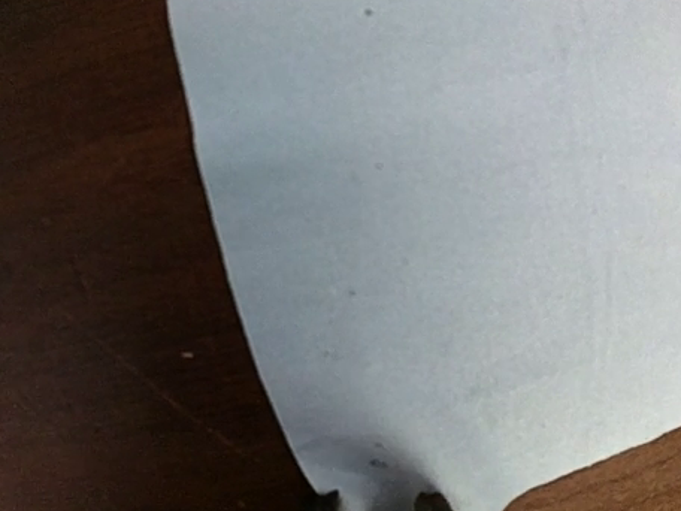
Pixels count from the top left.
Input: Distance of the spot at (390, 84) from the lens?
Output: roughly 74 mm
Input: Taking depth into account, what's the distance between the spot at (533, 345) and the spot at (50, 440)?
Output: roughly 96 mm
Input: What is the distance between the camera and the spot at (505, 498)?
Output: roughly 98 mm
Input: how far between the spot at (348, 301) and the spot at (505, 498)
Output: roughly 60 mm
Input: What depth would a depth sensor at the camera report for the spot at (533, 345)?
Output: roughly 88 mm
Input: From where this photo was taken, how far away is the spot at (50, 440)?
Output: roughly 84 mm
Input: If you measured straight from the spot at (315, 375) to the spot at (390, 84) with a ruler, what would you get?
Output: roughly 50 mm
